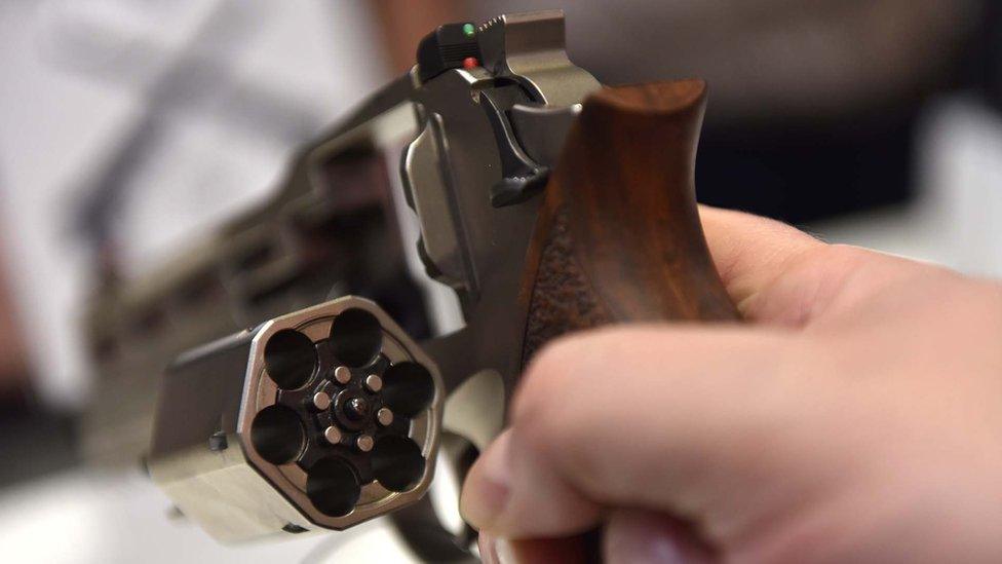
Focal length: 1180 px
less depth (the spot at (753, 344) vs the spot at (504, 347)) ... spot at (753, 344)
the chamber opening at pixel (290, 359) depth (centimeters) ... 21.7
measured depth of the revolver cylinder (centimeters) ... 21.2
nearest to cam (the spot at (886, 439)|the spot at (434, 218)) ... spot at (886, 439)
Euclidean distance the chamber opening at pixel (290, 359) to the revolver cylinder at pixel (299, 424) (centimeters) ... 1.3
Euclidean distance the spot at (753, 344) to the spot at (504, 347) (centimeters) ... 6.4
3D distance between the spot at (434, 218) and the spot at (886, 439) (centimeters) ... 10.0
